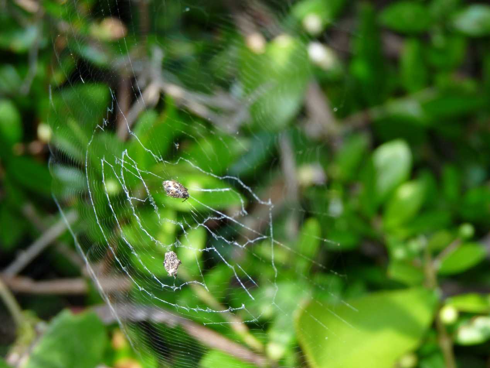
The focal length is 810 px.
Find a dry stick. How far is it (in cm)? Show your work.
Pixel: (185, 324)
Edge pixels: (92, 308), (270, 363)
Apparent size = √((270 − 92)² + (363 − 308)²) = 186 px
Physical size ≈ 9.1 cm
Depth = focal length × physical size ÷ apparent size = 810 × 9.1 ÷ 186 = 39.6 cm
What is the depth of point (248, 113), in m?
0.507
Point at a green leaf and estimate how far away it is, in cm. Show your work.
Pixel: (363, 337)
Edge pixels: (307, 360), (435, 306)
Apparent size = √((435 − 307)² + (360 − 306)²) = 139 px
Physical size ≈ 6.5 cm
Depth = focal length × physical size ÷ apparent size = 810 × 6.5 ÷ 139 = 37.9 cm
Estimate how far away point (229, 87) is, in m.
0.519
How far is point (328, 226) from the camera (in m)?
0.488
